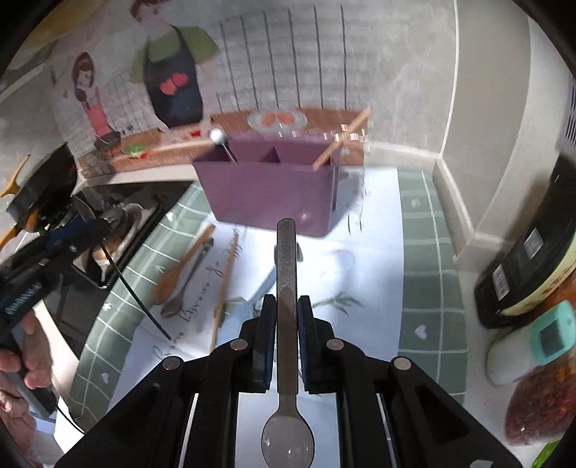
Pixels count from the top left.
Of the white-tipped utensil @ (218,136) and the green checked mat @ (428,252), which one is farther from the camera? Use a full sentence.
Measured from the camera, the farther of the green checked mat @ (428,252) and the white-tipped utensil @ (218,136) is the white-tipped utensil.
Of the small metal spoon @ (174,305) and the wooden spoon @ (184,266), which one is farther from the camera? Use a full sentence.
Measured from the camera, the farther of the wooden spoon @ (184,266) and the small metal spoon @ (174,305) is the wooden spoon.
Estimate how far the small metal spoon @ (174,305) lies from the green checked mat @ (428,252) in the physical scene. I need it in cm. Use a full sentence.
Taking depth into account, the green checked mat @ (428,252) and the small metal spoon @ (174,305) are 33 centimeters apart.
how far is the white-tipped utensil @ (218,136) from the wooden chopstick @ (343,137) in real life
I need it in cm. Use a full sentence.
The Euclidean distance from the wooden chopstick @ (343,137) to the white-tipped utensil @ (218,136) measures 18 centimeters.
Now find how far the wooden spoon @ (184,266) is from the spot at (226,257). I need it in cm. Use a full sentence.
From the spot at (226,257) to the wooden spoon @ (184,266) it is 7 centimeters.
